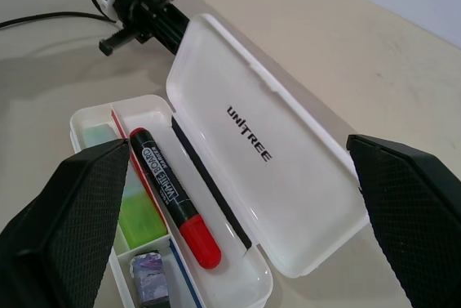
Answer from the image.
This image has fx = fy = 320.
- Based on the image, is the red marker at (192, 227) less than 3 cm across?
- Yes.
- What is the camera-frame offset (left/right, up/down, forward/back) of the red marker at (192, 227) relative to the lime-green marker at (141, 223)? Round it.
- 3 cm to the right / 0 cm down / 1 cm forward.
